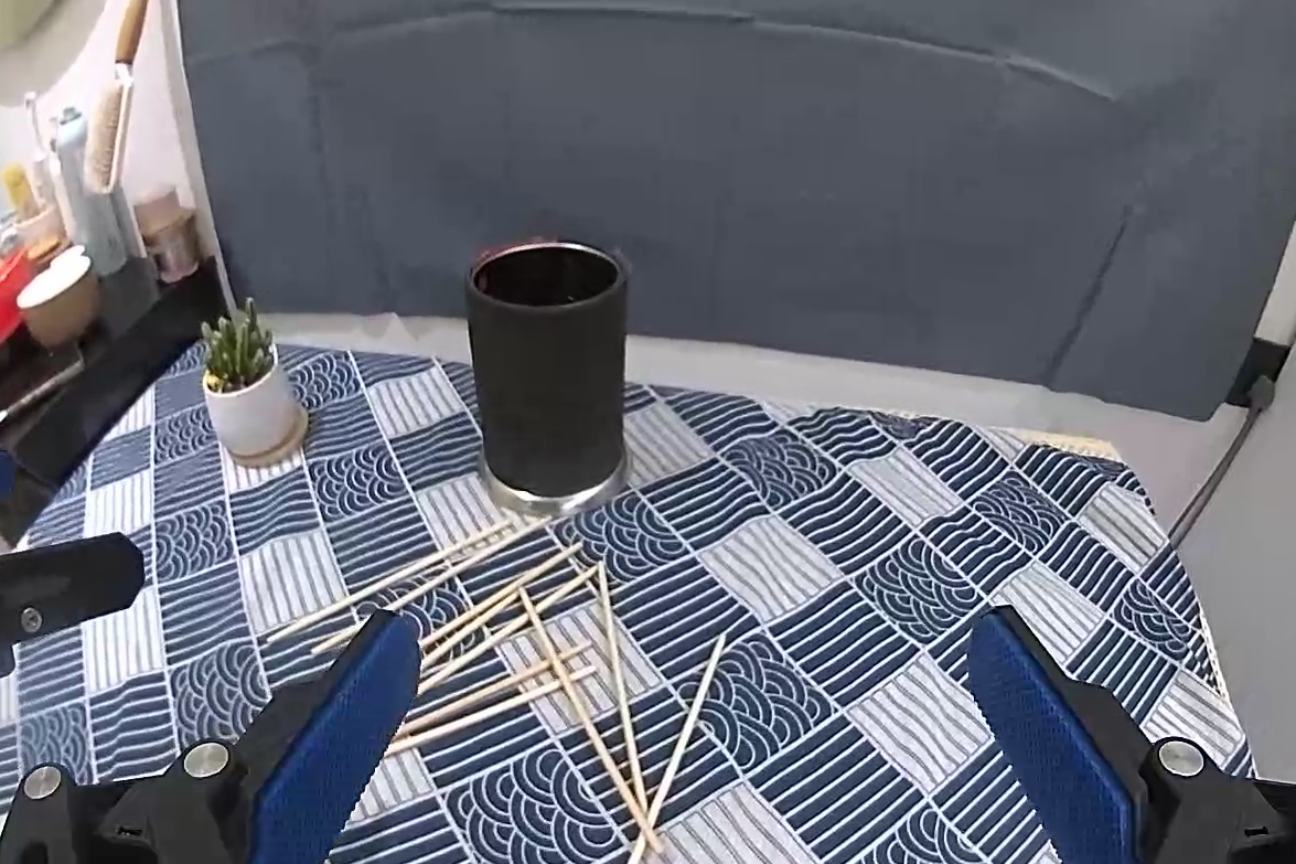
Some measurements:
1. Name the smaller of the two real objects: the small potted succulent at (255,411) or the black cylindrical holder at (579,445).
The small potted succulent.
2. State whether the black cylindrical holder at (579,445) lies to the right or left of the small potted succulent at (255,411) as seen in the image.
Right.
